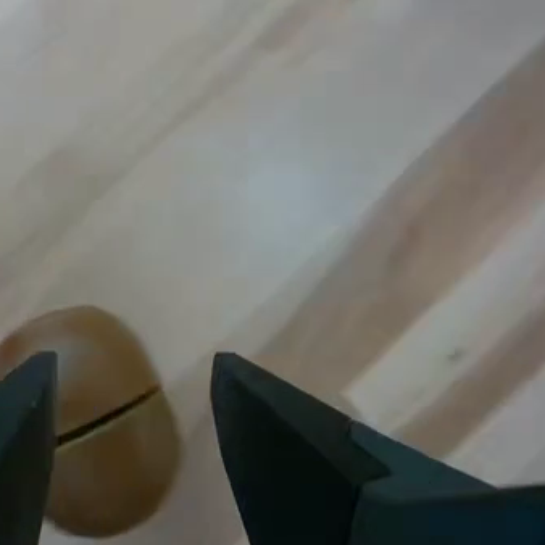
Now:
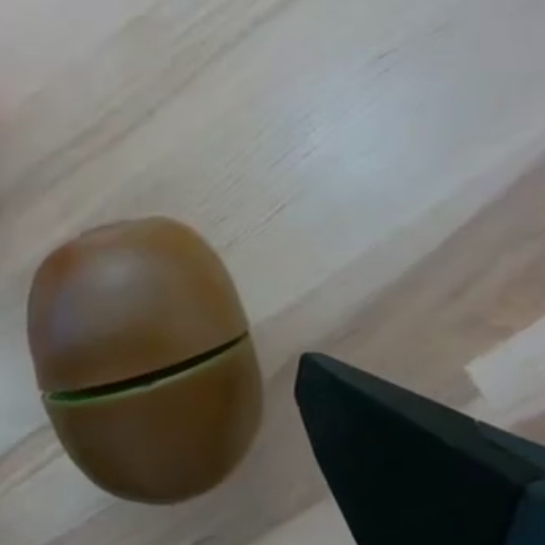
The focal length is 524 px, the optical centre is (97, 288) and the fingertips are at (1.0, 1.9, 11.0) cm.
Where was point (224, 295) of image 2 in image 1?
[138, 360]
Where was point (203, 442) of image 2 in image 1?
[133, 478]
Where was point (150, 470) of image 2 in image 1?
[98, 505]
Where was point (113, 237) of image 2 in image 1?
[50, 325]
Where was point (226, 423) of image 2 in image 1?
[148, 461]
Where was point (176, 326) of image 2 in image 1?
[103, 385]
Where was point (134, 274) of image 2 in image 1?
[69, 351]
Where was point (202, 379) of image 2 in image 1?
[124, 426]
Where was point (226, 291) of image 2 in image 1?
[139, 356]
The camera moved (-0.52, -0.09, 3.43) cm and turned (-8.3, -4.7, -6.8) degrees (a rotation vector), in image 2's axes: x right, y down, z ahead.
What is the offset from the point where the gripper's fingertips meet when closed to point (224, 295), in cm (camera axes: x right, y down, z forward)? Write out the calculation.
Match in image 1: (138, 360)
Lens distortion: small
Without the rotation = (138, 360) rotated by (8.3, 4.7, 6.8) degrees = (177, 291)
Shift in x = 177 - 224 = -47 px
Pixels from centre = 177 - 97 = 80 px
Depth = (focal length * move right - pixels from centre * move ahead) / shift = (524 * (-0.52) - 80 * 3.43) / (-47) = (-272.48 - 274.4) / (-47) = -546.88 / (-47) = 11.6 cm
Right of the camera = (x - centre x) * depth / focal length = (224 - 97) * 11.6 / 524 = 2.8 cm
Down from the camera = (y - centre y) * depth / focal length = (295 - 288) * 11.6 / 524 = 0.2 cm
Offset = (right, down, depth) - fingertips = (2.8, 0.2, 11.6) - (1.0, 1.9, 11.0) = (1.8, -1.7, 0.6) cm
Between the fingers? maybe
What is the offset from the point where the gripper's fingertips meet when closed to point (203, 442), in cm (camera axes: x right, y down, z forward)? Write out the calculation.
Match in image 1: (133, 478)
Lens distortion: small
Without the rotation = (133, 478) rotated by (8.3, 4.7, 6.8) degrees = (156, 402)
Shift in x = 156 - 203 = -47 px
Pixels from centre = 156 - 97 = 59 px
Depth = (focal length * move right - pixels from centre * move ahead) / shift = (524 * (-0.52) - 59 * 3.43) / (-47) = (-272.48 - 202.37) / (-47) = -474.85 / (-47) = 10.1 cm
Right of the camera = (x - centre x) * depth / focal length = (203 - 97) * 10.1 / 524 = 2.0 cm
Down from the camera = (y - centre y) * depth / focal length = (442 - 288) * 10.1 / 524 = 3.0 cm
Offset = (right, down, depth) - fingertips = (2.0, 3.0, 10.1) - (1.0, 1.9, 11.0) = (1.0, 1.1, -0.9) cm
Between the fingers? yes
